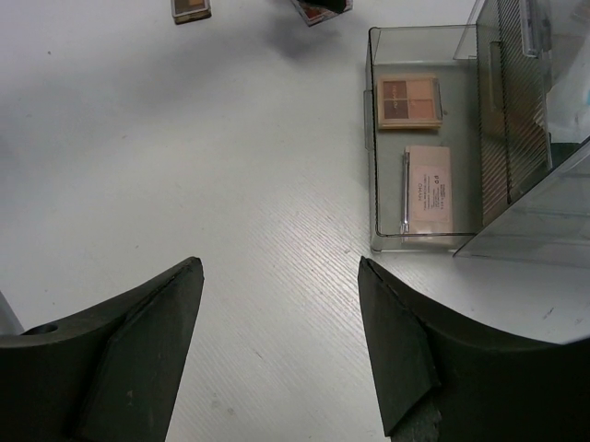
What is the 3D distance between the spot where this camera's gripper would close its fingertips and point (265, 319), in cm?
20.5

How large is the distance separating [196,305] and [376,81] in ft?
1.218

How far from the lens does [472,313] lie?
1.070 ft

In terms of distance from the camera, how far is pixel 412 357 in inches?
3.33

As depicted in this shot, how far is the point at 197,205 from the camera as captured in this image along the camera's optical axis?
0.390 m

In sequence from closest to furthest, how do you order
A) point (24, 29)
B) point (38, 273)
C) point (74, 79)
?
point (38, 273), point (74, 79), point (24, 29)

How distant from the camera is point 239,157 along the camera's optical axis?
40.8 centimetres

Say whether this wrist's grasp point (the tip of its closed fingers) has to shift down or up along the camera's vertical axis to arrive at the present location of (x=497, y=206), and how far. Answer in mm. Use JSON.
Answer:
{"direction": "up", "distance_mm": 31}

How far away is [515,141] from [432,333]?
8.99 inches

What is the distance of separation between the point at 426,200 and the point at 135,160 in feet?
1.064

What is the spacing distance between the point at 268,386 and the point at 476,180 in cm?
28.6

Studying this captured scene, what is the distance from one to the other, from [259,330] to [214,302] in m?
0.052

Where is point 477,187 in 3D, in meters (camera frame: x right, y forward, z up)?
(0.185, 0.365, 0.040)

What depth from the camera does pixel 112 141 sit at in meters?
0.431

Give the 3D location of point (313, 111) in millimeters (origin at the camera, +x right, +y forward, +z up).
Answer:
(22, 420, 134)

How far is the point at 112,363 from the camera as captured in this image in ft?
0.250

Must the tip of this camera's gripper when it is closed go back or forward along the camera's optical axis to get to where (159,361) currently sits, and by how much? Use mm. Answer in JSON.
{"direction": "back", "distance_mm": 47}

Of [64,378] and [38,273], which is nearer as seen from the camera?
[64,378]

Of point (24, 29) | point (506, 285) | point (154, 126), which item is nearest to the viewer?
point (506, 285)

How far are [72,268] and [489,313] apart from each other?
41.5 centimetres

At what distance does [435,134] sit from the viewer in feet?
1.294

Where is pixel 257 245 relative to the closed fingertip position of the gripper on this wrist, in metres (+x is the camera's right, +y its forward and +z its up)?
(-0.032, 0.219, -0.003)

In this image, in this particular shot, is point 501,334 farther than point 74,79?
No

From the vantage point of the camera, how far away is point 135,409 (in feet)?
0.288

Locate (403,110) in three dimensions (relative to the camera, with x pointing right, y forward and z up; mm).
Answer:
(116, 385, 125)

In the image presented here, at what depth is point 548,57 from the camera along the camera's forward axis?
227mm

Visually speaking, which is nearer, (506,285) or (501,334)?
(501,334)
